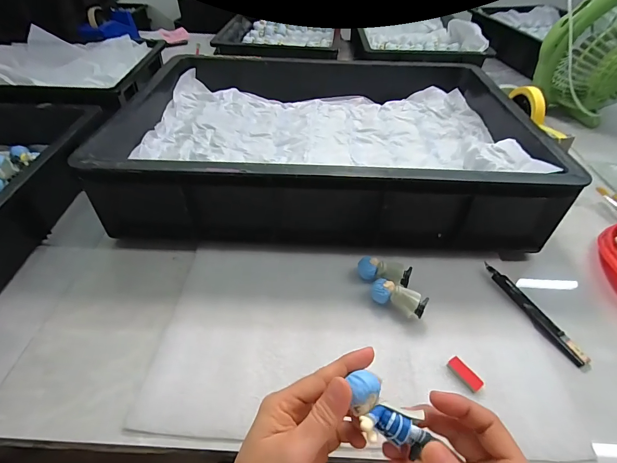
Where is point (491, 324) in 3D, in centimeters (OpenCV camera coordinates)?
(20.4, 10.4, 37.9)

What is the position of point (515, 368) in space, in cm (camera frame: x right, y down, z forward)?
(20.9, 13.8, 34.4)

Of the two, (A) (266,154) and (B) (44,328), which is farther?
(A) (266,154)

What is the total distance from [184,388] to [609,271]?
53.0cm

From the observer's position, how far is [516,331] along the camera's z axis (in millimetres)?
373

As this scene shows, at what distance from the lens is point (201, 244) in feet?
1.522

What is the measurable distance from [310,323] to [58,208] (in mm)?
404

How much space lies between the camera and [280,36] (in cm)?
104.3

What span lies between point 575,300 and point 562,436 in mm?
169

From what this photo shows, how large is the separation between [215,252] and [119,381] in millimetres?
179

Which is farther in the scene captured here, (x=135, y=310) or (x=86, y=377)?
(x=135, y=310)

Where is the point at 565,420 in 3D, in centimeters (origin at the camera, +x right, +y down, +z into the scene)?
(23.8, 17.5, 31.5)

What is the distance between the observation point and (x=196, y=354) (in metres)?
0.351

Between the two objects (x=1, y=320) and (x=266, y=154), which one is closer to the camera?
(x=1, y=320)

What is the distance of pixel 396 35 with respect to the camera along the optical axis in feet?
3.274

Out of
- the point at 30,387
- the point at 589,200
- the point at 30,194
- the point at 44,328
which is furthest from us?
the point at 589,200

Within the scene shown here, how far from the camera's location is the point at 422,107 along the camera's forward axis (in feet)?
2.122

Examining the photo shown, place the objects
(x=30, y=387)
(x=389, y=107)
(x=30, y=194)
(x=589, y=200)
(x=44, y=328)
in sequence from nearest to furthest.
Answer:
(x=30, y=387) < (x=44, y=328) < (x=30, y=194) < (x=589, y=200) < (x=389, y=107)

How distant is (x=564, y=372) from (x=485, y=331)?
8.0 cm

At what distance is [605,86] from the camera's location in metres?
0.657

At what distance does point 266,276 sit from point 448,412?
0.833 feet

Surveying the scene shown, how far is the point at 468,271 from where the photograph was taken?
434mm

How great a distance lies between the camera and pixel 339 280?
42.0 centimetres
